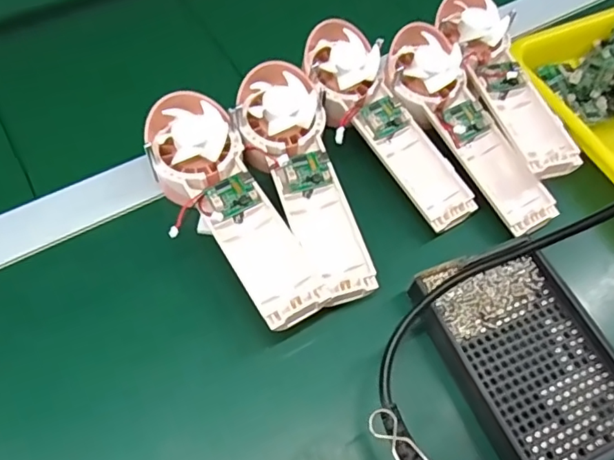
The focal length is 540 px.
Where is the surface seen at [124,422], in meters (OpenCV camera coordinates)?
(-0.110, 0.115, 0.324)

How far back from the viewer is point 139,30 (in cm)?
47.6

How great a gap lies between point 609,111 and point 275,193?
284 millimetres

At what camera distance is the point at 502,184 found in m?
0.399

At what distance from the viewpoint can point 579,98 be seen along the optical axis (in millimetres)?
439

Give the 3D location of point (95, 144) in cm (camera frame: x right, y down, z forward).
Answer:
(-17.9, -7.2, 45.6)

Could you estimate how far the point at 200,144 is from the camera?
35.4 cm

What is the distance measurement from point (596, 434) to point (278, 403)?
183mm

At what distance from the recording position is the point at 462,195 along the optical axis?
38.9 cm

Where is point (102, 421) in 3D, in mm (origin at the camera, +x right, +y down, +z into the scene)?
(-122, 114, 323)

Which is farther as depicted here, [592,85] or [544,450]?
[592,85]

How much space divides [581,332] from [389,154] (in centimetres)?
17.2

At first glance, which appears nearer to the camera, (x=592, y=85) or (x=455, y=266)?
(x=455, y=266)

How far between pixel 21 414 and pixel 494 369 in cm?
28.2

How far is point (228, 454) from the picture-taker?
0.313 meters

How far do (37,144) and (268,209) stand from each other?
0.219 m

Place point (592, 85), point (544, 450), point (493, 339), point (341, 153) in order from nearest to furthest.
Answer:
1. point (544, 450)
2. point (493, 339)
3. point (341, 153)
4. point (592, 85)

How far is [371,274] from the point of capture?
341mm

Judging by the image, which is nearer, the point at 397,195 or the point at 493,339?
the point at 493,339

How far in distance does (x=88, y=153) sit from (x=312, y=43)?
208 millimetres

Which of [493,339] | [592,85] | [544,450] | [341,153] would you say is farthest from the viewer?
[592,85]

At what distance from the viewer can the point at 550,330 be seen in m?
0.337

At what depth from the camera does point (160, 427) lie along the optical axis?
0.322 metres
